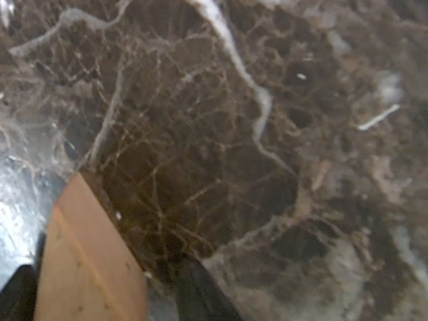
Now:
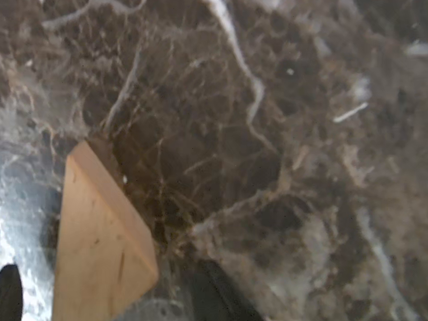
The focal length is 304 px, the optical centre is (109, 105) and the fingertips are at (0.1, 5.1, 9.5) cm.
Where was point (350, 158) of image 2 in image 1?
[381, 170]
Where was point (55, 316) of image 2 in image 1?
out of view
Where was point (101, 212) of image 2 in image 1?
[86, 274]
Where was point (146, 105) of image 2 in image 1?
[136, 130]
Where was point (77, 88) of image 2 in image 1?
[56, 119]
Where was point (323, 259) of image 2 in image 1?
[355, 289]
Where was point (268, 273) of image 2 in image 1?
[292, 308]
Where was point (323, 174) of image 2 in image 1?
[349, 193]
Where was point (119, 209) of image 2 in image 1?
[106, 267]
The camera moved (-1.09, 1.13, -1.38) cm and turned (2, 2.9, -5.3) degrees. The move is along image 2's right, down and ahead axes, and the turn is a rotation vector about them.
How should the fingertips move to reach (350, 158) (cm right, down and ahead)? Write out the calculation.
Same point in image 1: (381, 170)
Lens distortion: small
Corrected for the turn = (381, 170) rotated by (-2, -2.9, 5.3) degrees = (350, 202)
Parallax in y = 202 - 158 = 44 px
Pixels from centre = 202 - 105 = 97 px
Depth = (focal length × move down - pixels from centre × move ahead) / parallax = (304 × 1.13 - 97 × (-1.38)) / 44 = (343.52 - (-133.86)) / 44 = 477.38 / 44 = 10.8 cm
Right of the camera = (x - centre x) × depth / focal length = (350 - 109) × 10.8 / 304 = 8.6 cm
Down from the camera = (y - centre y) × depth / focal length = (158 - 105) × 10.8 / 304 = 1.9 cm
Offset = (right, down, depth) - fingertips = (8.6, 1.9, 10.8) - (0.1, 5.1, 9.5) = (8.5, -3.2, 1.3) cm
Would closing now pinch that exact spot? no
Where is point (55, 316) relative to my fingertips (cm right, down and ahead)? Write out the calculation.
Same point in image 1: out of view, so can't triangulate
Depth by eye ≈ 8.6 cm
Right of the camera ≈ -1.5 cm
Down from the camera ≈ 5.6 cm
Offset = (right, down, depth) - fingertips = (-1.5, 5.6, 8.6) - (0.1, 5.1, 9.5) = (-1.6, 0.5, -0.9) cm
Would closing now pinch that exact spot? yes
